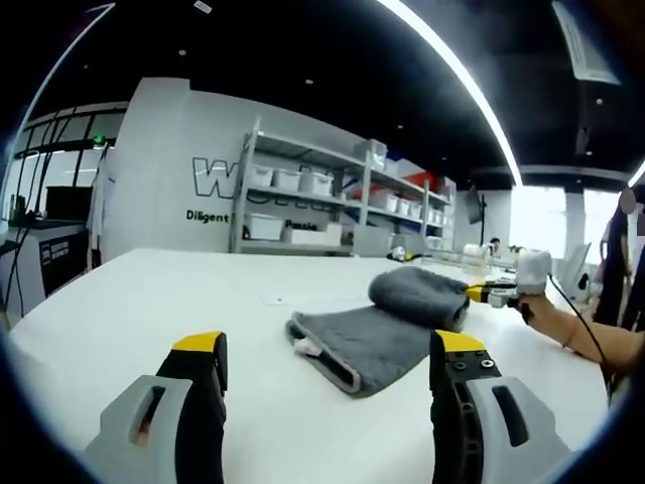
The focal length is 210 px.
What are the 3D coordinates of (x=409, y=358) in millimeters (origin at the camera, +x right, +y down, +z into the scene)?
(100, 141, 216)

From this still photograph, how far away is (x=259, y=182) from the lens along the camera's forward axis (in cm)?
211.9

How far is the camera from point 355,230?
94.21 inches

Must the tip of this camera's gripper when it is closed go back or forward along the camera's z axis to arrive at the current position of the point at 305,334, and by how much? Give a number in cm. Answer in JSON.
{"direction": "forward", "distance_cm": 11.4}

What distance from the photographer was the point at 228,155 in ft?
7.505

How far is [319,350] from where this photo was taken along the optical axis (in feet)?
0.715

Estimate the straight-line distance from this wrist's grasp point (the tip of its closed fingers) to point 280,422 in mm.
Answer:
95

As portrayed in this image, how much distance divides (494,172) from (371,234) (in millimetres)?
4141

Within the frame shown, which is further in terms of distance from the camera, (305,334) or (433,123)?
(433,123)

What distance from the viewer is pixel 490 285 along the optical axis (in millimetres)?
334

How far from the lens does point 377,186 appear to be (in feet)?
12.146

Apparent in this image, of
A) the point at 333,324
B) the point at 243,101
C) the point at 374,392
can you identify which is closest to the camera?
the point at 374,392

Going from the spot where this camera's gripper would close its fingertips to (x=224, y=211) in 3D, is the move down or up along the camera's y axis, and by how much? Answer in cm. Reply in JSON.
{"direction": "up", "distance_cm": 41.0}

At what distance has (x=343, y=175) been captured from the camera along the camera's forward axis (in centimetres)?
320.7

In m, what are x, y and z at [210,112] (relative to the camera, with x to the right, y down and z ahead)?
(-1.471, -1.622, 2.040)

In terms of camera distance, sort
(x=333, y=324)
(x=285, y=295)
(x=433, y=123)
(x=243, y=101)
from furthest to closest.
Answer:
(x=433, y=123), (x=243, y=101), (x=285, y=295), (x=333, y=324)

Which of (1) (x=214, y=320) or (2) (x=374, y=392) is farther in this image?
(1) (x=214, y=320)

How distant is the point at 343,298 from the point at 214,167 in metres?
2.446

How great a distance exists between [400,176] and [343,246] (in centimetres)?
241.7

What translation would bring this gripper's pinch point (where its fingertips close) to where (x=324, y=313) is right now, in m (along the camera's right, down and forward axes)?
(-0.003, 0.079, 0.247)

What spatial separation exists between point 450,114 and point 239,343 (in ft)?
11.446

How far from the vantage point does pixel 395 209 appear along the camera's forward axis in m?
3.184

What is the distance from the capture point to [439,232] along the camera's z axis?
4.571 meters

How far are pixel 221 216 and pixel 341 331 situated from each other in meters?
2.458

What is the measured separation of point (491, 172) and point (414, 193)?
8.075 ft

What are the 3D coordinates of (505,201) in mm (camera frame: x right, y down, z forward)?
(5087, -1143, 4443)

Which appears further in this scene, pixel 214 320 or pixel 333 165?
pixel 333 165
